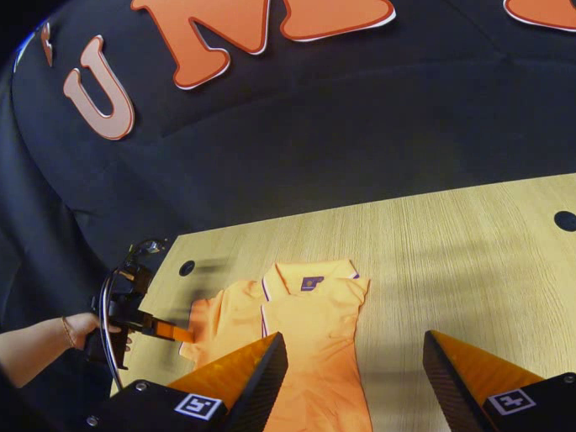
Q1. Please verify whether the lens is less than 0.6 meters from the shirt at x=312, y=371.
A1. Yep.

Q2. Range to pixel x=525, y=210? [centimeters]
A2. Its depth is about 33.9 centimeters.

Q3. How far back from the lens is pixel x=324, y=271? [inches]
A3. Its depth is about 17.9 inches.

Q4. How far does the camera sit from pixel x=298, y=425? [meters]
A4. The depth is 0.246 meters.

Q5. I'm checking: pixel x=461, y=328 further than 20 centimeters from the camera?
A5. Yep.

